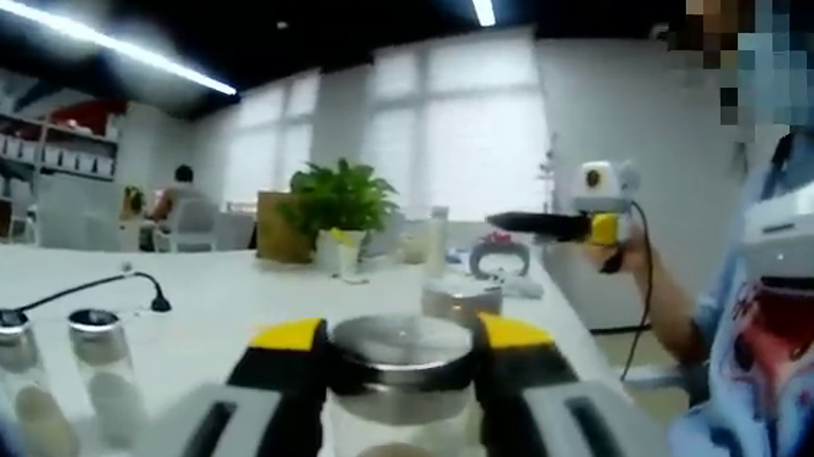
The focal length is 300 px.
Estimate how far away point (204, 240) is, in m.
2.093
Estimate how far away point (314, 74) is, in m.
3.370
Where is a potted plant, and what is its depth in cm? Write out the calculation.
Pixel: (344, 197)
Edge pixels: (302, 234), (373, 169)
Apparent size = √((373 − 302)² + (234 − 169)²) = 96 px
True size ≈ 33.0 cm
Distance from the camera = focal length × true size / apparent size = 300 × 33.0 / 96 = 103.1 cm
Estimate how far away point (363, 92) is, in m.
3.034
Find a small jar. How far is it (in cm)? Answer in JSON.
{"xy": [401, 370], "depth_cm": 7.8}
